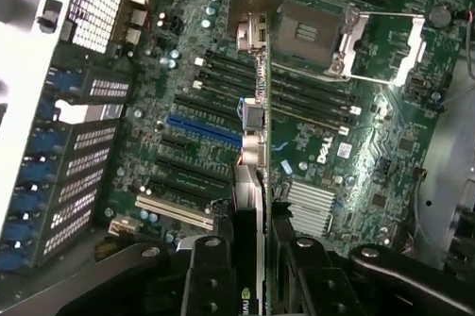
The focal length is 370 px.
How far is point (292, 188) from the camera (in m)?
0.351
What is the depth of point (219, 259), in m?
0.097
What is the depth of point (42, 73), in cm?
20.9
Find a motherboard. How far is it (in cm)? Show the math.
Location: (358, 91)
Opposite edges: (123, 59), (430, 141)
Apparent span = √((430 - 123)² + (141 - 59)²) = 318 px
Physical span ≈ 30.4 cm
Depth = focal length · physical span / apparent span = 370 · 30.4 / 318 = 35.4 cm
